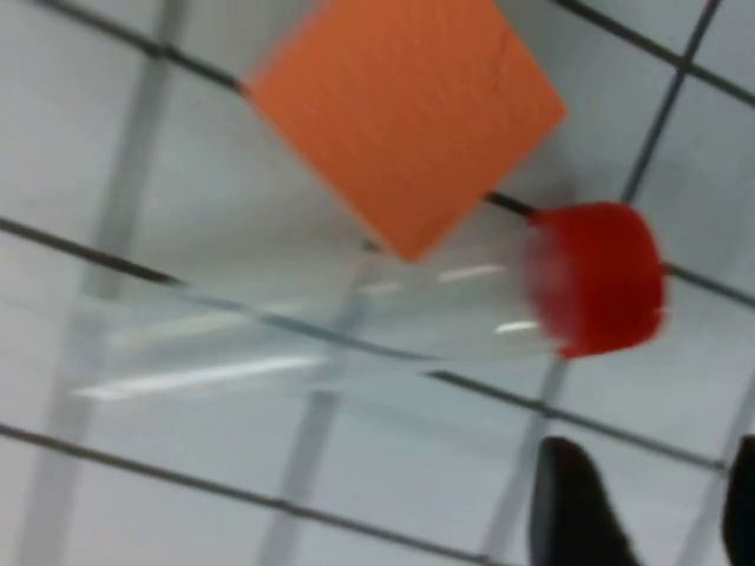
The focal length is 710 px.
Query: Tell me how wide the smooth red plastic cap is. (Unit: millimetres)
Result: 29
Query: From this vantage point, how far off is the smooth red plastic cap, in millimetres?
Result: 150
Query: Which is farther from the spot the photo was taken from, the orange square or the tube?
Result: tube
